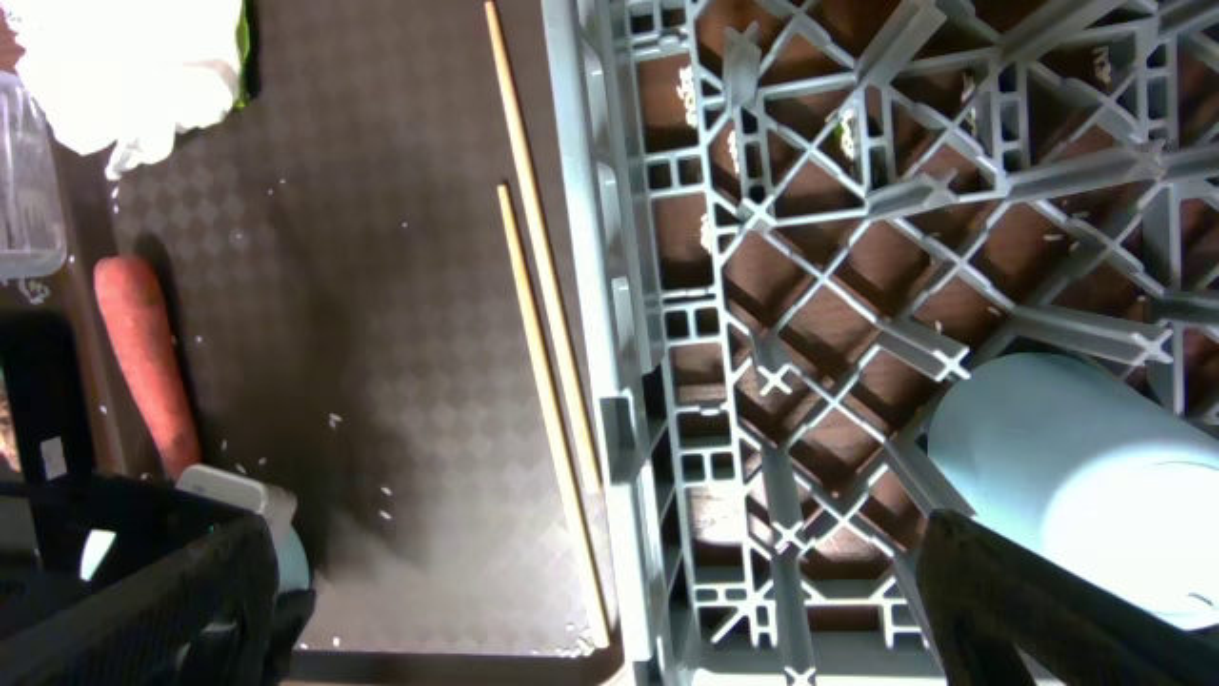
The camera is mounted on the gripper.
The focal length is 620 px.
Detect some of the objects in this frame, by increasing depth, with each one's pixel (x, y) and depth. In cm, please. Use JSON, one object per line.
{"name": "white plastic object", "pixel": [1059, 458], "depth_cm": 17.9}
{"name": "gray plastic dish rack", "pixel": [791, 250], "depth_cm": 26.6}
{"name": "white cloth", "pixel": [130, 77], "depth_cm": 29.4}
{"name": "black plastic object", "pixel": [40, 376], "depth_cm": 35.4}

